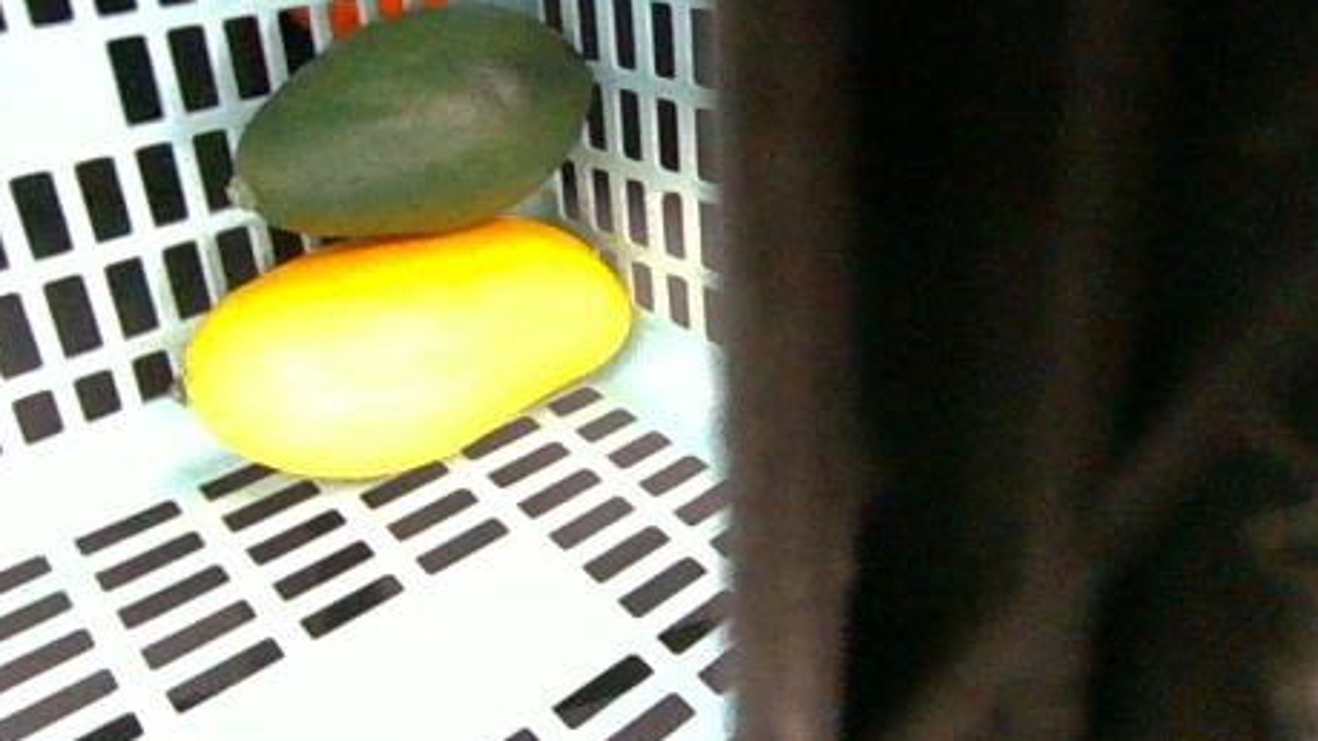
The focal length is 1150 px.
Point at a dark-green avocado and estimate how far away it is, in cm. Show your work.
Pixel: (412, 122)
Endpoints: (235, 149), (596, 94)
Span in the image = sqrt((596 - 235)**2 + (149 - 94)**2) = 365 px
True span ~ 8.8 cm
Distance from the camera = focal length * true span / span in the image = 1150 * 8.8 / 365 = 27.7 cm
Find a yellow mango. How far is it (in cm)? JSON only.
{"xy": [400, 348], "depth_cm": 27.8}
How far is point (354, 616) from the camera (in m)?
0.26
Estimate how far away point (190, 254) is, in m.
0.29
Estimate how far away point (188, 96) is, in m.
0.28
